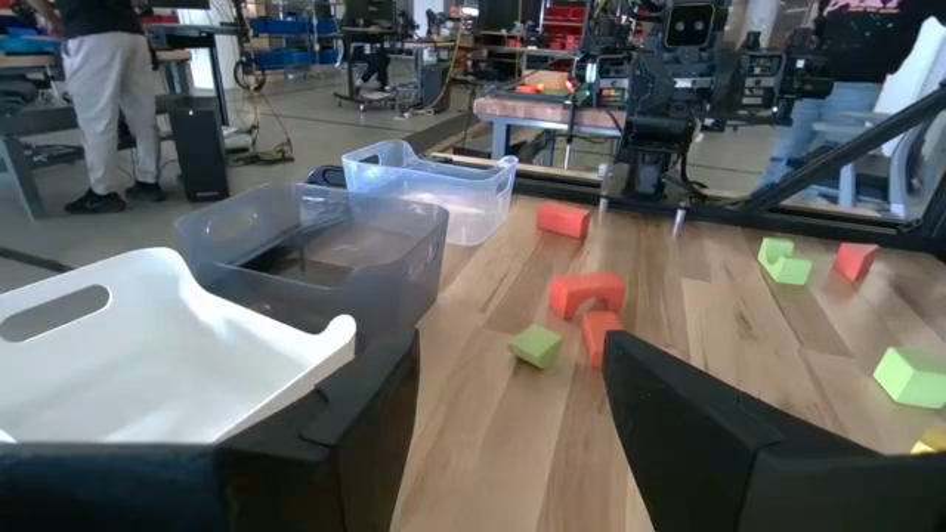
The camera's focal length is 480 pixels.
Query: In the gripper's frame, what's the up/down move from the current aim to the green block seen at column 911, row 368?
1. up by 13 cm
2. down by 13 cm
Result: 2
Query: I need to line up with the red block seen at column 580, row 287. How far sideways?
1. left by 8 cm
2. right by 8 cm
Result: 2
Query: How far is the green block seen at column 911, row 368 beyond where the jaws currently end, along the gripper axis?
1. 10 cm
2. 20 cm
3. 5 cm
4. 2 cm
Result: 2
Query: Looking at the image, does the green block seen at column 911, row 368 sit to the right of the end effector?
1. Yes
2. No
Result: 1
